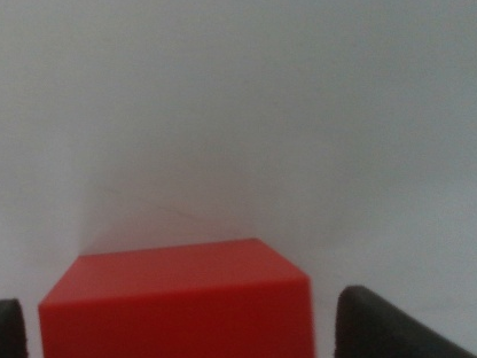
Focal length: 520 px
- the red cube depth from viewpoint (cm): 10.3
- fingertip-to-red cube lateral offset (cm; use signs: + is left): 0.4
